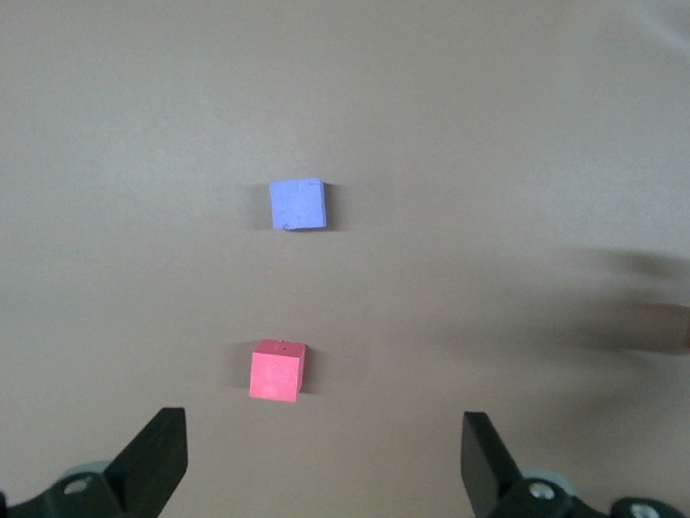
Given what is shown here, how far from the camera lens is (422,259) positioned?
2.053ft

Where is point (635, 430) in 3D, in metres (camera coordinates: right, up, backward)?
(0.404, -0.239, -0.637)

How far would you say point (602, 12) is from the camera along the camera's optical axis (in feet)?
1.938

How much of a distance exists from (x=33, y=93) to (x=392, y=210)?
499mm

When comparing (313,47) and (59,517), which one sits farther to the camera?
(313,47)

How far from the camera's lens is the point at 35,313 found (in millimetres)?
649

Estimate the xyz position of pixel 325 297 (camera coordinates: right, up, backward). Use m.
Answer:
(-0.026, -0.052, -0.634)

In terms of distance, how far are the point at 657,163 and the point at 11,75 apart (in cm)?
85.9

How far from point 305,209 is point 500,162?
0.870 ft

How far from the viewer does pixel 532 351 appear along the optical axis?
632 mm

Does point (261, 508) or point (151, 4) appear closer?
point (151, 4)

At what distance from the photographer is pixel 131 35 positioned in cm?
61.2

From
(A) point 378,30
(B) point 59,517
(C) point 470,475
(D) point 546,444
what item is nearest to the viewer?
(B) point 59,517

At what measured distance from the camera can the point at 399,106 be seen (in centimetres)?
60.9

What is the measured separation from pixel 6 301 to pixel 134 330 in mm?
181

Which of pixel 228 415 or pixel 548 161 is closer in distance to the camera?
pixel 548 161

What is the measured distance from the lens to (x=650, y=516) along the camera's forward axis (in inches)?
3.72

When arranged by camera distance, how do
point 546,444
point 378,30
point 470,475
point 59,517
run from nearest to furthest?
point 59,517 < point 470,475 < point 378,30 < point 546,444

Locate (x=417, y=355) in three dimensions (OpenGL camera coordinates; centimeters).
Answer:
(9.9, -13.2, -63.8)

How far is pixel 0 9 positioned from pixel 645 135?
856mm

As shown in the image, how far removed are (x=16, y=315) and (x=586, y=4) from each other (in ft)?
2.844

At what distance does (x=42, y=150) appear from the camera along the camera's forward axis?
628 millimetres

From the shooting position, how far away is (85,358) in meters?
0.653
